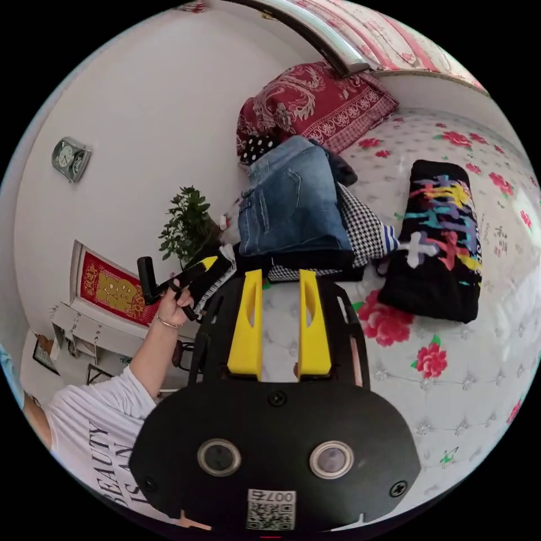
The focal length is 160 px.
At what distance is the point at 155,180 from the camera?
944mm

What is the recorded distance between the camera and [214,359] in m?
0.06

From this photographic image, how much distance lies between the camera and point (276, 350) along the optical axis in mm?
518

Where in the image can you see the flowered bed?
(451, 360)

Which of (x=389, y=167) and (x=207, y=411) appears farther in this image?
(x=389, y=167)

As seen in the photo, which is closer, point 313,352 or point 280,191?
point 313,352

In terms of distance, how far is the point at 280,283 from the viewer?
2.103 ft

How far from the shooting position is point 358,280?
1.446 feet

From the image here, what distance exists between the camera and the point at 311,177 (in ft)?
1.32

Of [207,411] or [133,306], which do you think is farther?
[133,306]

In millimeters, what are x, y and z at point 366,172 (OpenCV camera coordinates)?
(444, -504, 588)

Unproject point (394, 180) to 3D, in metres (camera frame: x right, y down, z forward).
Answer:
(0.499, -0.402, 0.465)

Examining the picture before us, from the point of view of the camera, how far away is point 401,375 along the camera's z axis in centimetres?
26.5

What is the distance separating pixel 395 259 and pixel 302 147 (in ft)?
1.70

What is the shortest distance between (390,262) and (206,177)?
1.40 meters

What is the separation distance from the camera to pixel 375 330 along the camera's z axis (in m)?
0.36

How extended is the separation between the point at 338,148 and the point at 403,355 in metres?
1.14

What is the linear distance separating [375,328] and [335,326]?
38.7 cm
